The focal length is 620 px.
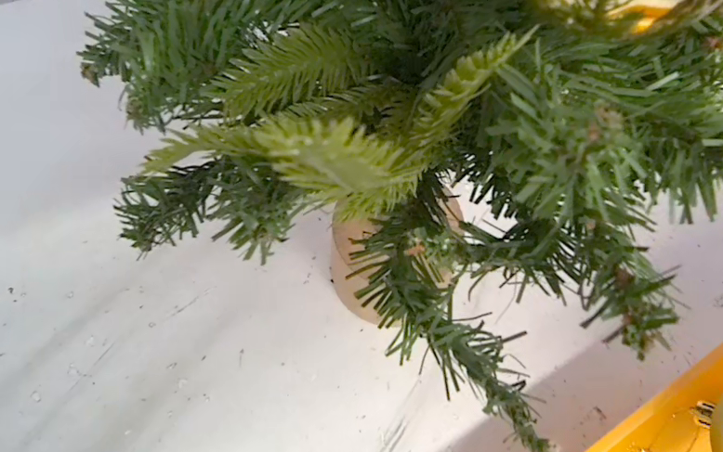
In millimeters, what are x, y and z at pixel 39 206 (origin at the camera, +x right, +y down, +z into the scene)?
(-190, -13, 411)

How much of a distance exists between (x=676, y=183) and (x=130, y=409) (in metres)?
0.301

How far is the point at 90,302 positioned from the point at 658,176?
0.325 metres

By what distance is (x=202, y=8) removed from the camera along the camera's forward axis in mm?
210

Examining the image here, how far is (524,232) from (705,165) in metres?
0.053

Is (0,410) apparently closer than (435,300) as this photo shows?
No

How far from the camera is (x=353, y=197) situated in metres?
0.137

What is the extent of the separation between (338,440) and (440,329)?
0.161m

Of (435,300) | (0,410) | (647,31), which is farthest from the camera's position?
(0,410)

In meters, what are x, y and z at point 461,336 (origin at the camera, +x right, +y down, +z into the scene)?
(0.035, 0.034, 0.211)

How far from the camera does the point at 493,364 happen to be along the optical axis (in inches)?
8.11

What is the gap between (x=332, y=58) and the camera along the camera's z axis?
23.0cm

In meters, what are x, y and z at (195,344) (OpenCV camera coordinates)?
(-0.089, 0.060, 0.374)

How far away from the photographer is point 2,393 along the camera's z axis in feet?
1.180

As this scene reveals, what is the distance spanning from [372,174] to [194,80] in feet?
0.395

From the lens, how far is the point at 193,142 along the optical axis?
0.529 feet

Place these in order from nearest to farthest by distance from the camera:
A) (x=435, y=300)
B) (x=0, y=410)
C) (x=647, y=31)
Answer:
1. (x=647, y=31)
2. (x=435, y=300)
3. (x=0, y=410)

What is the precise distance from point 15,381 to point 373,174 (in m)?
0.320

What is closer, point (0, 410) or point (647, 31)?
point (647, 31)

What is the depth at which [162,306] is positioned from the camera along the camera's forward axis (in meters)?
0.384

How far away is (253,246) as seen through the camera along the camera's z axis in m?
0.165

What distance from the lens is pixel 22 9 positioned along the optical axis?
1.604 feet

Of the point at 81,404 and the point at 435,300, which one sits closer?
the point at 435,300
